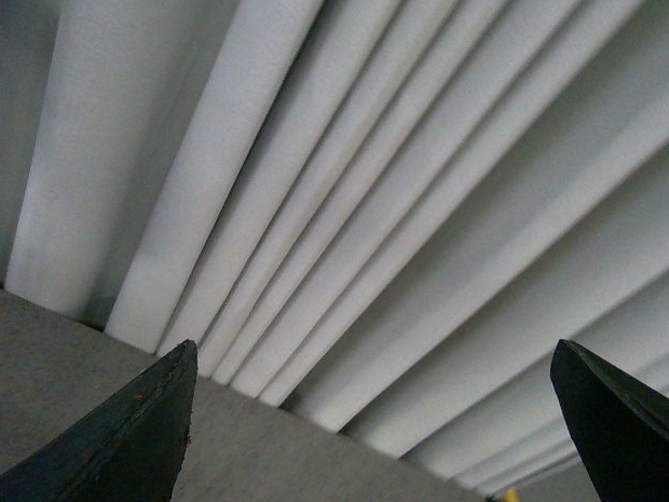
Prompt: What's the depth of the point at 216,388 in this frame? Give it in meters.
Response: It's about 0.473 m away.

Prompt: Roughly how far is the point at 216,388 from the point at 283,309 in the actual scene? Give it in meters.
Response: Roughly 0.142 m.

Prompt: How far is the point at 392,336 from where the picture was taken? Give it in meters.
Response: I'd estimate 0.430 m.

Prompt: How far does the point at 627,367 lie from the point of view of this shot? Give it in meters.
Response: Roughly 0.397 m from the viewpoint.

